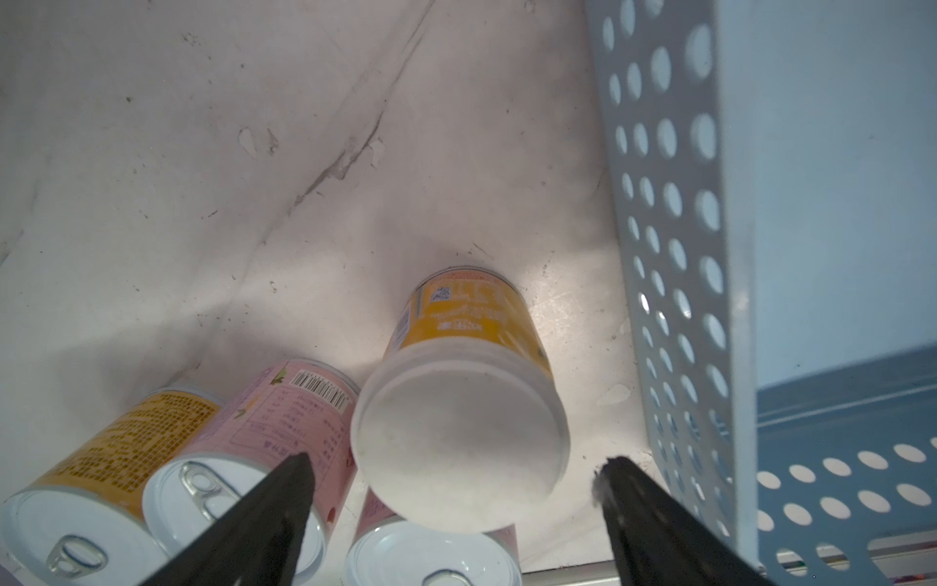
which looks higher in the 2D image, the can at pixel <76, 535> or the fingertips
The fingertips are higher in the 2D image.
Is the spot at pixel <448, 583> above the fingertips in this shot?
No.
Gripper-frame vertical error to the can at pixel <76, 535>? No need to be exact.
It's 0.07 m down in the gripper's frame.
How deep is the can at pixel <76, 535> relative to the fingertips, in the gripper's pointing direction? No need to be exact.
Estimated 0.02 m.
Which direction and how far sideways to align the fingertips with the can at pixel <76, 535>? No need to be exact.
0.17 m to the left, approximately.
